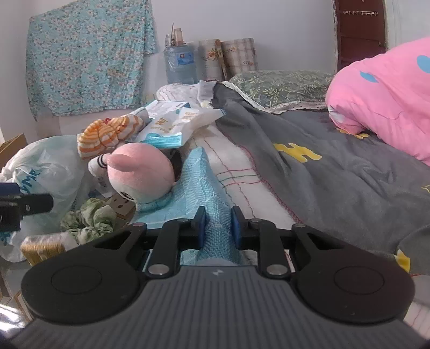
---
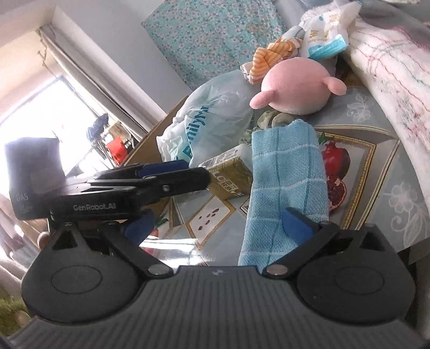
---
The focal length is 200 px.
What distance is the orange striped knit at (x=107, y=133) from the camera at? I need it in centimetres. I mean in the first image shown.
That's 24.0cm.

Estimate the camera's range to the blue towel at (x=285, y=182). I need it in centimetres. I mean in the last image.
Close to 15.3cm.

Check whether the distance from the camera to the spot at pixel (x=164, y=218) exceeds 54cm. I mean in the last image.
No.

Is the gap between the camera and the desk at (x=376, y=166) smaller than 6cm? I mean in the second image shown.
No.

